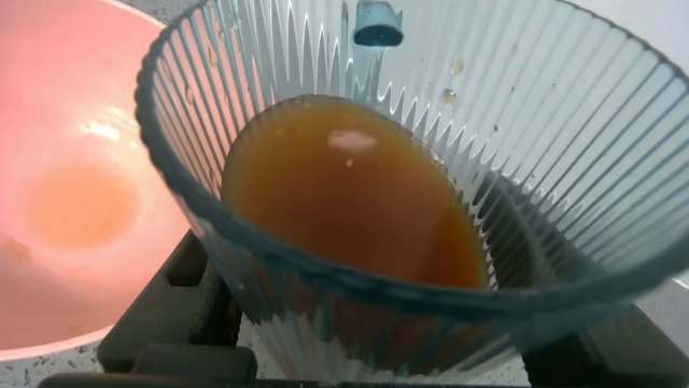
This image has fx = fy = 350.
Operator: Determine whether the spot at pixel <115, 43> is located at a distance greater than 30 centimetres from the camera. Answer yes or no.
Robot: No.
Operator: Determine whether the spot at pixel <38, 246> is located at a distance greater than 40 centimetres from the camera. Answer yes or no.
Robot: No.
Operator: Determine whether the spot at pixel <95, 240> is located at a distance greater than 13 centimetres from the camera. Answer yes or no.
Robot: Yes.
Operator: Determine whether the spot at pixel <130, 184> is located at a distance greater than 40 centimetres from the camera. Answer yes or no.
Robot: No.
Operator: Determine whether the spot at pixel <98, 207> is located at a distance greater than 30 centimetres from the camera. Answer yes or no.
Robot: No.
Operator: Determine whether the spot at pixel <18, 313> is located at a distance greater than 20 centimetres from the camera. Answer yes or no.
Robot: No.
